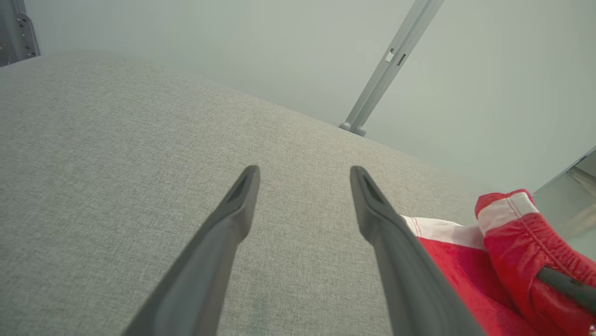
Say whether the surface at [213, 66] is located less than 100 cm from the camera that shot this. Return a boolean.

True

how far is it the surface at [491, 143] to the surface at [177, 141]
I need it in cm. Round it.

About 100 cm.

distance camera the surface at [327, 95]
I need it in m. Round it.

About 0.70 m.

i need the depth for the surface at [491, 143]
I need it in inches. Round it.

About 31 in.

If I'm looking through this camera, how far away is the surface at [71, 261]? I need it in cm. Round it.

About 13 cm.

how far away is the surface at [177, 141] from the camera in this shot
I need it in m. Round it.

About 0.24 m.

